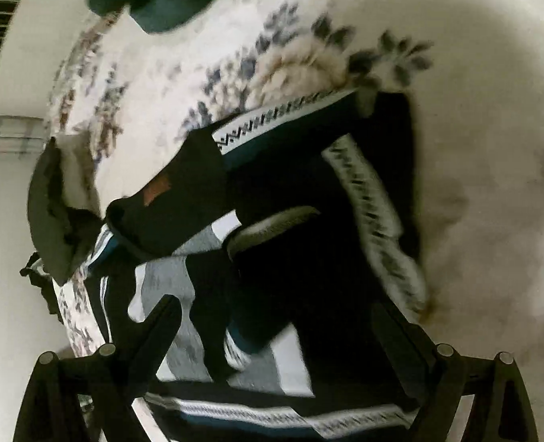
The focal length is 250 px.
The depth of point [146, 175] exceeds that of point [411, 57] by 14 cm.
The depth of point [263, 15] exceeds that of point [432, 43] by 7 cm.
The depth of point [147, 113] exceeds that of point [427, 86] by 14 cm.
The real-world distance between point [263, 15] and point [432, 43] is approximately 17 cm.
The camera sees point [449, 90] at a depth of 13 cm.
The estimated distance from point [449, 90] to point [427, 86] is 2 cm.
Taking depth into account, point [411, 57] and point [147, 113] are 31 cm apart.
